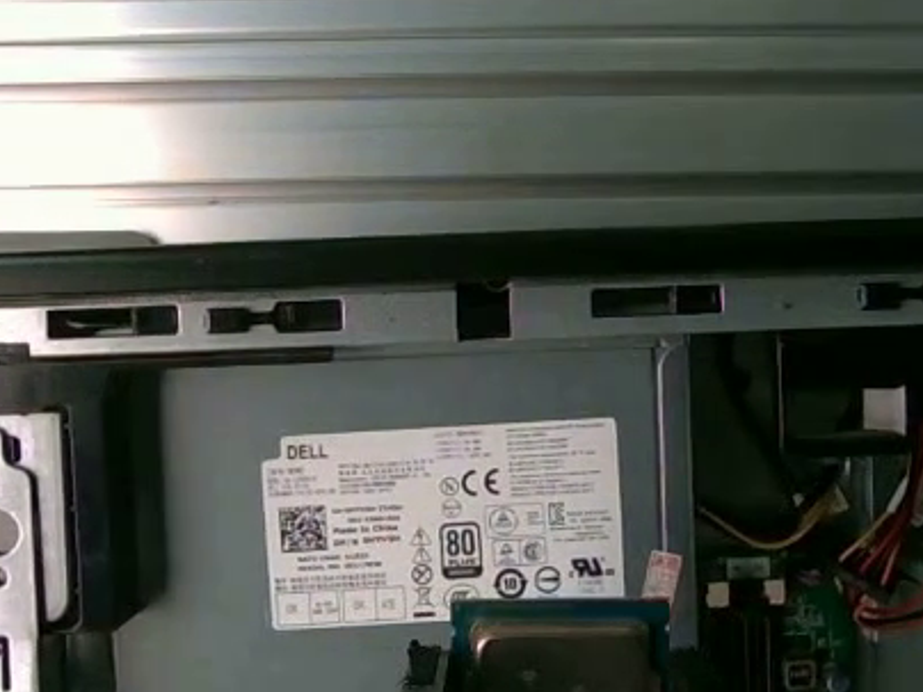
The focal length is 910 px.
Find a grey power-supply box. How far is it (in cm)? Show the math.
Position in the image: (346, 494)
Opposite edges: (167, 537), (692, 512)
Size in pixels = √((692 - 167)² + (537 - 512)²) = 526 px
Physical size ≈ 11.4 cm
Depth = focal length × physical size / size in pixels = 910 × 11.4 / 526 = 19.7 cm
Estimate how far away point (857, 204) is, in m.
0.356
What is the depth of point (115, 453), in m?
0.188
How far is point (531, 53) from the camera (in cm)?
35.2
